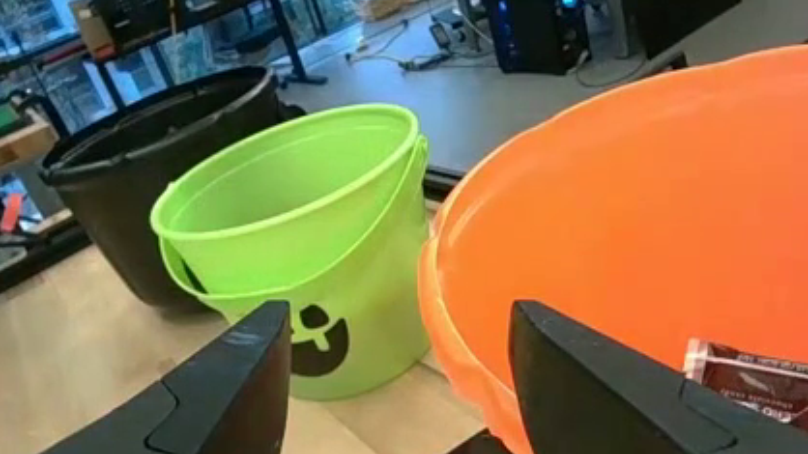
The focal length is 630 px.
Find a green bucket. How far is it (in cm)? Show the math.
Position in the image: (279, 232)
Edges: (182, 256), (416, 139)
Size in the image = sqrt((416 - 182)^2 + (256 - 139)^2) = 262 px
True size ≈ 12.2 cm
Depth = focal length * true size / size in the image = 630 * 12.2 / 262 = 29.3 cm
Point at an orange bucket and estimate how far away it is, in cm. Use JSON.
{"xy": [735, 205], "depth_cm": 22.5}
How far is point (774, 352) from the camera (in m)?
0.24
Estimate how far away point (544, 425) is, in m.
0.09
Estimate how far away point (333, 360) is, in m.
0.32
